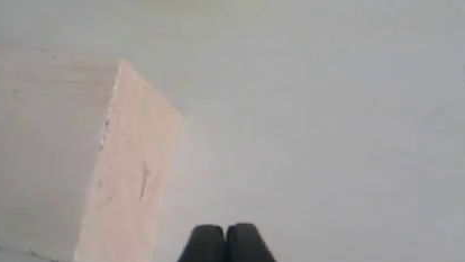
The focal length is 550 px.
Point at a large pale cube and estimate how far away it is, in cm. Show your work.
Pixel: (46, 156)
Opposite edges: (26, 250), (65, 54)
Size in pixels = √((65 - 26)² + (250 - 54)²) = 200 px
True size ≈ 7.8 cm
Depth = focal length · true size / size in pixels = 550 · 7.8 / 200 = 21.4 cm
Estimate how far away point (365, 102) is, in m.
0.28
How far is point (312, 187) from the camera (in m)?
0.27
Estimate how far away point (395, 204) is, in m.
0.26
